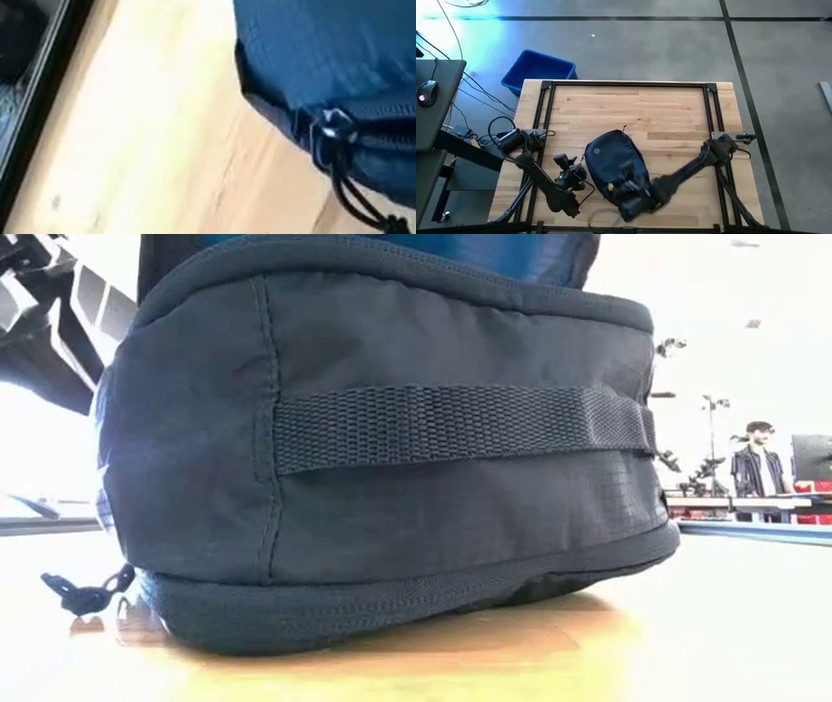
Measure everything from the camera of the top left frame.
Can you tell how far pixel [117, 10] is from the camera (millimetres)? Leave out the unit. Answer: 484
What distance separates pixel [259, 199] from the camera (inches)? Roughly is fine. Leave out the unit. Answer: 11
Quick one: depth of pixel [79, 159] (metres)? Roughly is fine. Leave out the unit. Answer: 0.46
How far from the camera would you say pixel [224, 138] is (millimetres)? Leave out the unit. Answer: 312
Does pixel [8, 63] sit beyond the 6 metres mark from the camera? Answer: No
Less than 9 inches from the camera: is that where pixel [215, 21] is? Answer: No
